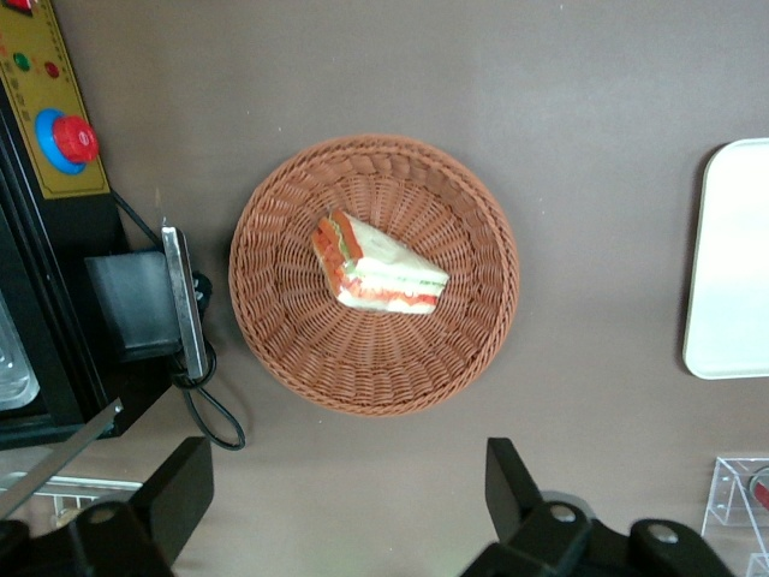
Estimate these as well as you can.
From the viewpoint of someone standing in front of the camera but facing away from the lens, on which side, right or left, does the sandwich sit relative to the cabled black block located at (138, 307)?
Right
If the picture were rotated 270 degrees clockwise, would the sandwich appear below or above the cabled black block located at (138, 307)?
Above
